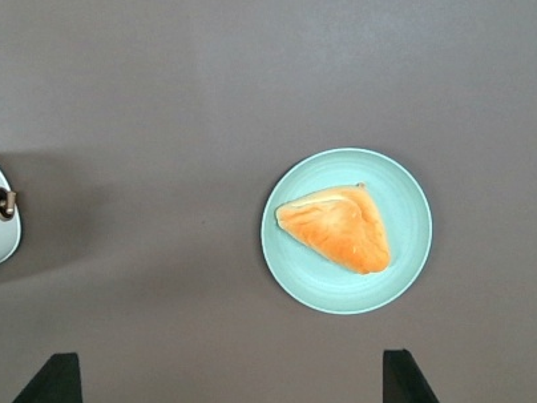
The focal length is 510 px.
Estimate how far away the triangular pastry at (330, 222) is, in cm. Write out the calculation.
Actual span ≈ 9.2 cm
Endpoints: (319, 190), (345, 266)
Span in the image = √((345 − 319)² + (266 − 190)²) = 80 px
Depth = focal length × actual span ÷ span in the image = 510 × 9.2 ÷ 80 = 58.6 cm
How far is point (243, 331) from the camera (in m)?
0.64
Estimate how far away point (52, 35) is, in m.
0.59
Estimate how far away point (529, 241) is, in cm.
62.5
